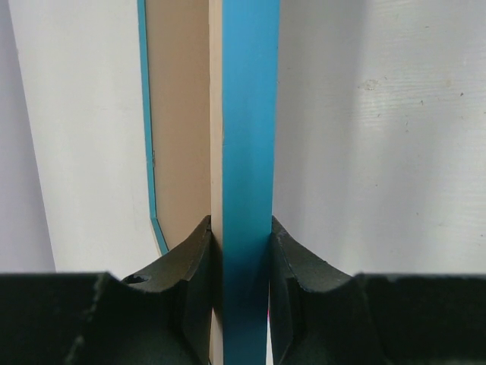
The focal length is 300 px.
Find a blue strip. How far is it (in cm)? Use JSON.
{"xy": [250, 20], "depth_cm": 8.8}
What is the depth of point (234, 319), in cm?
11.0
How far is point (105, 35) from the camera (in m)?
0.41
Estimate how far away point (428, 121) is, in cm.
26.2
